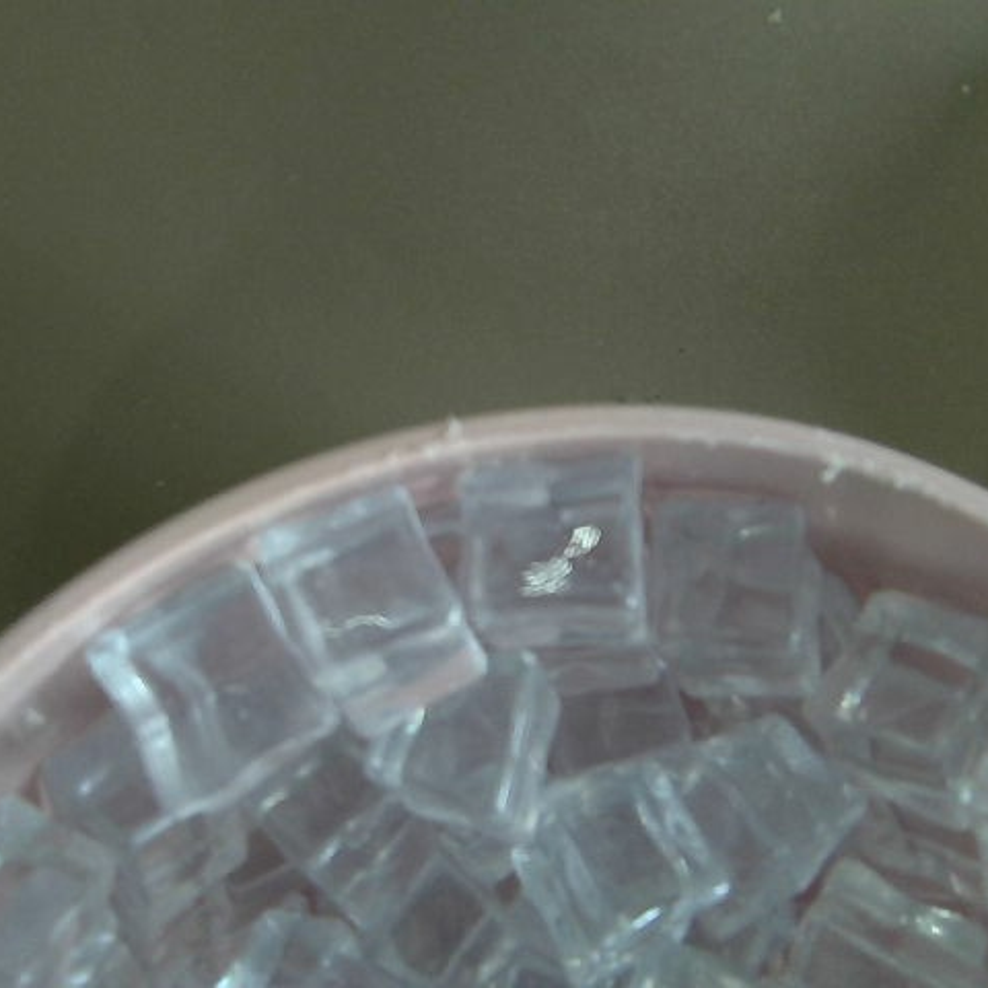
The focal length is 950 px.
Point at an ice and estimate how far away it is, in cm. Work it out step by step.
Pixel: (367, 597)
Endpoints: (300, 644), (444, 573)
Span in pixels = sqrt((444 - 300)^2 + (644 - 573)^2) = 161 px
Physical span: about 2.0 cm
Depth = focal length * physical span / span in pixels = 950 * 2.0 / 161 = 11.8 cm
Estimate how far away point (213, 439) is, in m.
0.195
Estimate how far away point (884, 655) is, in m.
0.135
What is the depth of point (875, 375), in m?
0.211
